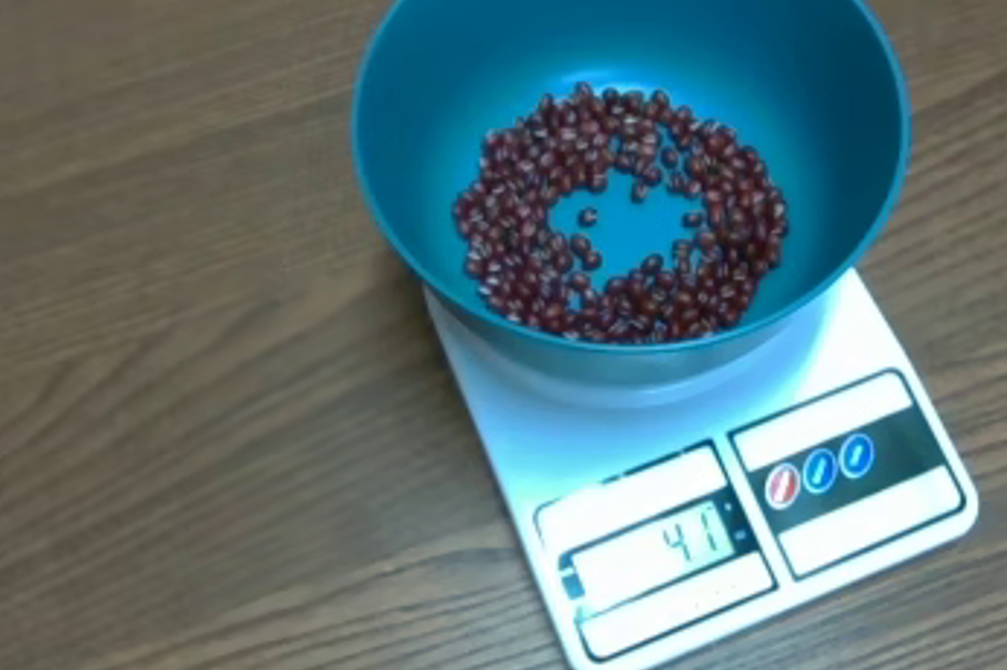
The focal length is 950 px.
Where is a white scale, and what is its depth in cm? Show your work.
Position in the image: (714, 493)
Edge pixels: (504, 496), (894, 340)
Size in pixels = sqrt((894 - 504)^2 + (496 - 340)^2) = 420 px
Physical size ≈ 15.0 cm
Distance from the camera = focal length * physical size / size in pixels = 950 * 15.0 / 420 = 33.9 cm
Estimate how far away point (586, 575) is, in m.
0.316
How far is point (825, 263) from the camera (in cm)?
30.4
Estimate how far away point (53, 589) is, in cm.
33.6
